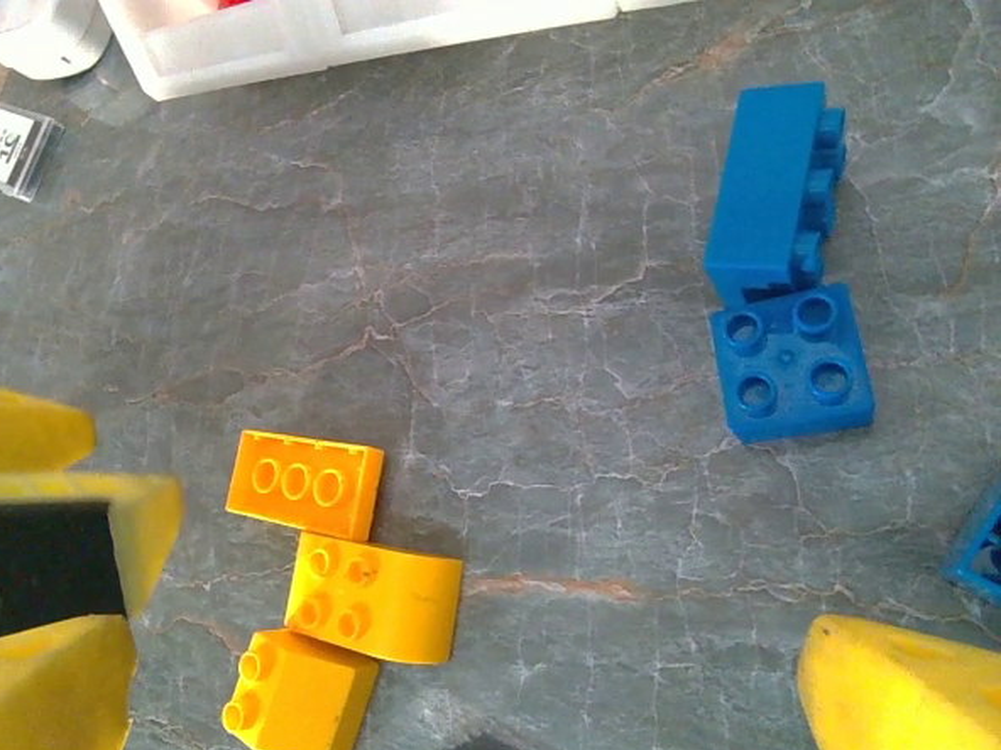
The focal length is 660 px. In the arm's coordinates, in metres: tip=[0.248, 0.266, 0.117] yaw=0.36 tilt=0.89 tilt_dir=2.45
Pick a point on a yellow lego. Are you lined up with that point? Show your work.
Yellow lego: pixel (315, 485)
Where the gripper would land, going straight down: (666, 623)
Offset right in the image ≈ -0.116 m
Offset up in the image ≈ 0.045 m
Image right, in the arm's axes = (cos(yaw), sin(yaw)) = (cos(0.36), sin(0.36)) = (0.936, 0.352)
Image up, in the arm's axes = (-sin(yaw), cos(yaw)) = (-0.352, 0.936)
Move = offset right · image right + offset up · image up = -0.116 · (0.936, 0.352) + 0.045 · (-0.352, 0.936) = (-0.124, 0.001) m
New position = tip + move = (0.248, 0.266) + (-0.124, 0.001) = (0.124, 0.267) m
Length of the move = √((-0.124)² + 0.001²) = 0.124 m
Lined up (within 0.02 m)? 0.124 ≥ 0.02, so no
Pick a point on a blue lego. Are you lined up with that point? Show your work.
Blue lego: pixel (773, 220)
Where the gripper would land, going straight down: (666, 623)
Offset right in the image ≈ 0.042 m
Offset up in the image ≈ 0.092 m
Image right, in the arm's axes = (cos(yaw), sin(yaw)) = (cos(0.36), sin(0.36)) = (0.936, 0.352)
Image up, in the arm's axes = (-sin(yaw), cos(yaw)) = (-0.352, 0.936)
Move = offset right · image right + offset up · image up = 0.042 · (0.936, 0.352) + 0.092 · (-0.352, 0.936) = (0.007, 0.101) m
New position = tip + move = (0.248, 0.266) + (0.007, 0.101) = (0.255, 0.367) m
Length of the move = √(0.007² + 0.101²) = 0.101 m
Lined up (within 0.02 m)? 0.101 ≥ 0.02, so no
